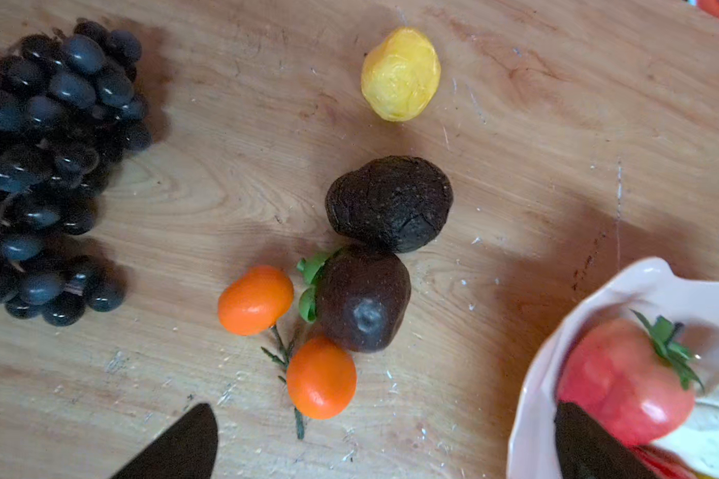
Operator: Hey, is the hand aimed at the small lemon to within about 4 cm?
A) Yes B) No
Robot: B
Operator: How far ahead, along the approach direction, is the small lemon from the gripper fingers?
A) 7.5 cm B) 4.8 cm C) 11.6 cm D) 17.9 cm
Robot: D
